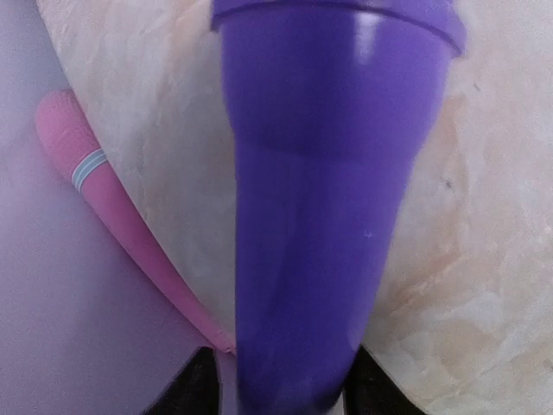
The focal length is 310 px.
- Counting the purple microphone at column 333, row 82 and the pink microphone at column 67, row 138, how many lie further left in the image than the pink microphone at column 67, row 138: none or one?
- none
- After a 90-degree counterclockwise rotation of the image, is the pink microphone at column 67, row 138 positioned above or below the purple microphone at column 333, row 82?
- below
